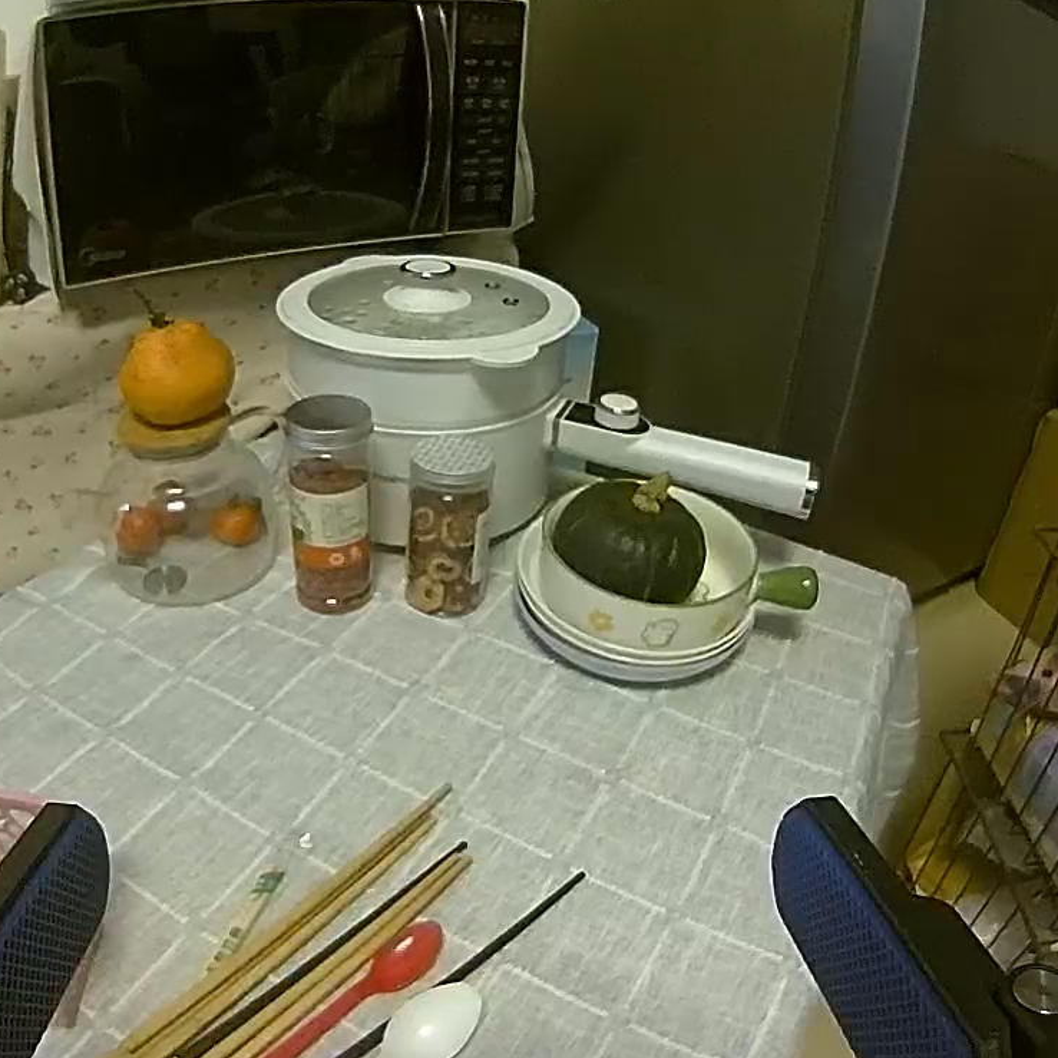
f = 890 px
Question: For my lab report, what is the width of the green squash (cm)? Leave out the unit.
Answer: 10.1

Question: what is distance of the red spoon located at <410, 959> to the camera
(Unit: cm) Leave out the unit.
Answer: 40.4

Question: Please tell me the depth of the green squash as seen from the camera. (Unit: cm) Leave out the unit.
Answer: 55.3

Question: Report the depth value at the white spoon located at <426, 1030>. (Unit: cm) Leave out the unit.
Answer: 38.0

Question: Calculate the distance from the white spoon located at <426, 1030> to the red spoon located at <410, 959>. (Unit: cm) Leave out the unit.
Answer: 3.7

